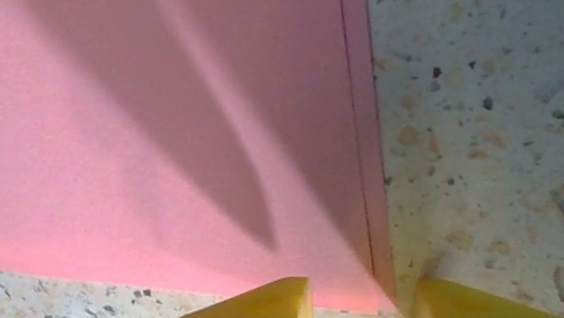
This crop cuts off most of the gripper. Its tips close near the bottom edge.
to reach the pink sheet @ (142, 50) the gripper should move how much each direction in its frame -> left: 39 millimeters, up: 39 millimeters, forward: 20 millimeters
